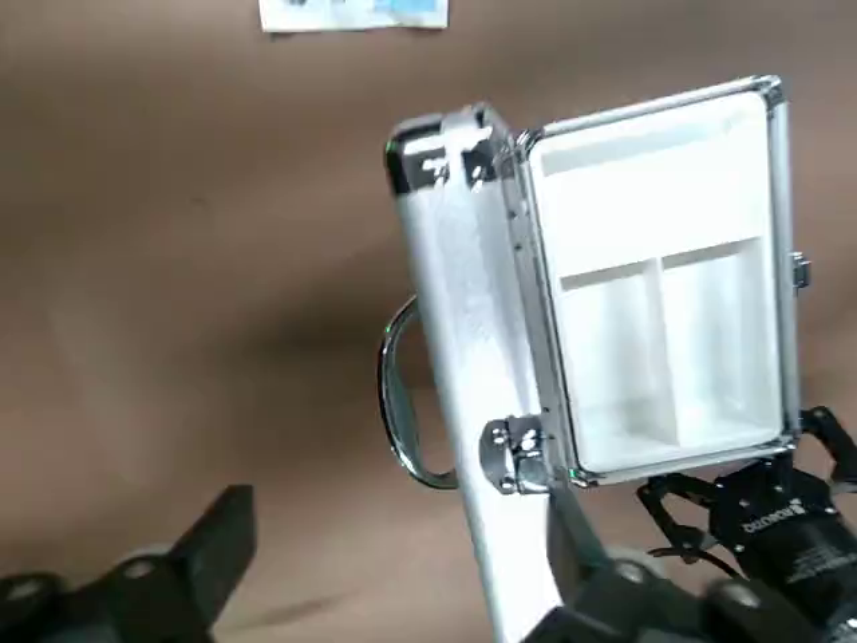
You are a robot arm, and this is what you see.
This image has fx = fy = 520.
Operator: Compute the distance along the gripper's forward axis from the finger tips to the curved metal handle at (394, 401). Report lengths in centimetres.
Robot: Roughly 11.2 cm
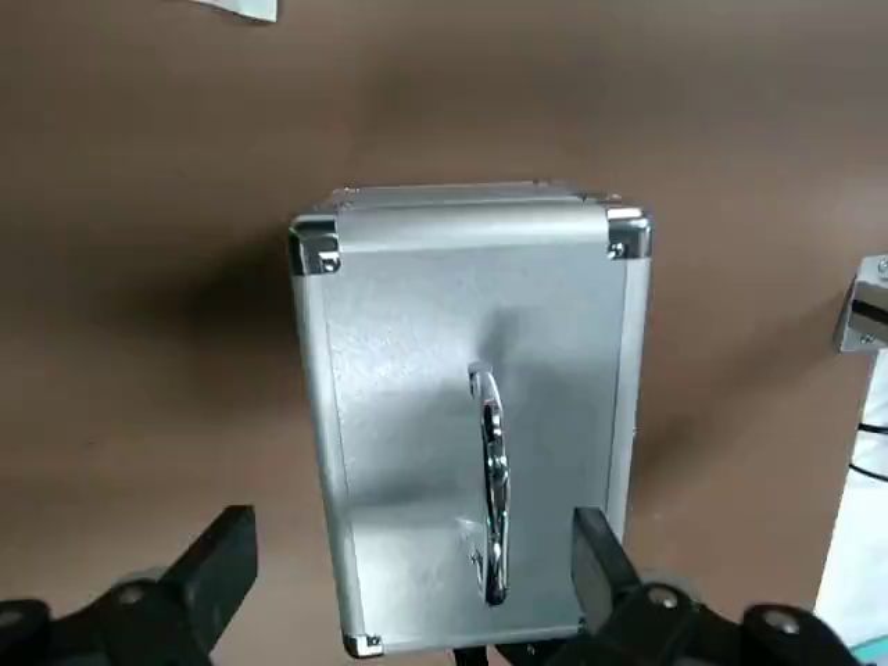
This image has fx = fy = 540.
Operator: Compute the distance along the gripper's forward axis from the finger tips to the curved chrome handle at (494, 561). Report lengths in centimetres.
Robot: Roughly 7.3 cm
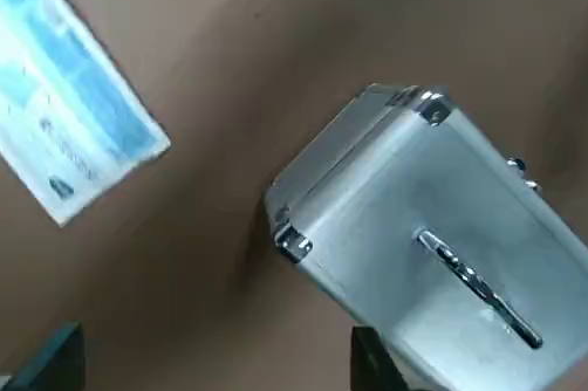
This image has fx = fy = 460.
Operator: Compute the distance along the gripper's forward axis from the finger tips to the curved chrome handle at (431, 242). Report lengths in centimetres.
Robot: Roughly 16.5 cm
